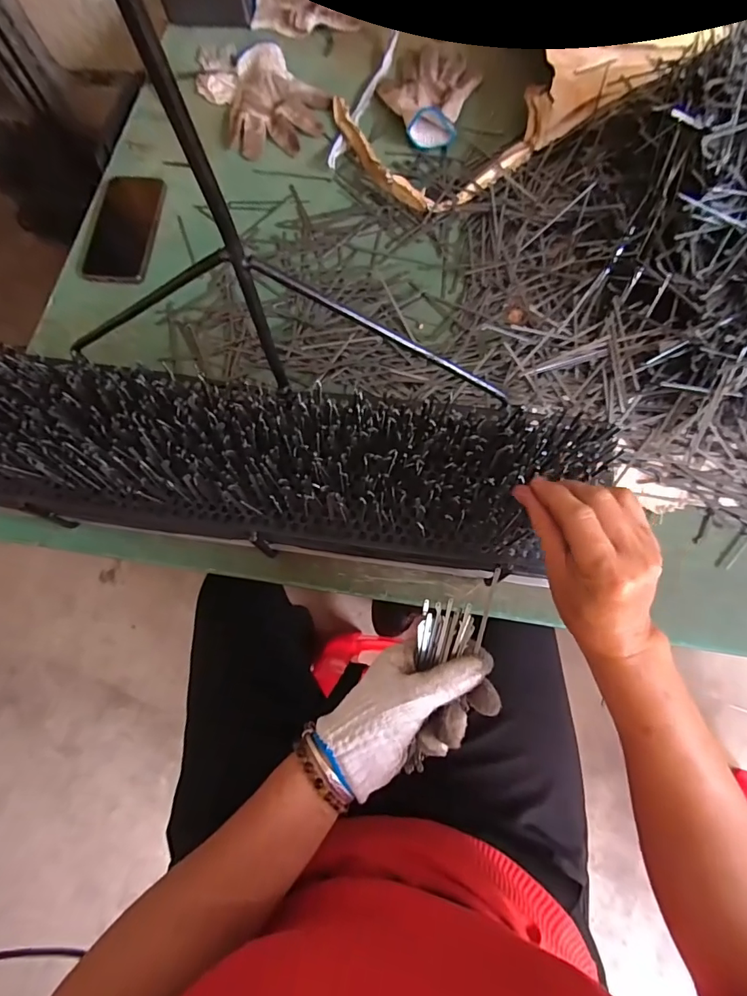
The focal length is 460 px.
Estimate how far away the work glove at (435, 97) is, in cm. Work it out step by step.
Edge pixels: (410, 141), (479, 72)
Actual span: about 13.6 cm
Apparent span = sqrt((479 - 410)^2 + (141 - 72)^2) = 98 px
Depth = focal length * actual span / apparent span = 460 * 13.6 / 98 = 63.8 cm
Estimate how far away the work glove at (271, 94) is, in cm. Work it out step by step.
Edge pixels: (199, 94), (329, 95)
Actual span: about 18.3 cm
Apparent span = sqrt((329 - 199)^2 + (95 - 94)^2) = 130 px
Depth = focal length * actual span / apparent span = 460 * 18.3 / 130 = 64.8 cm
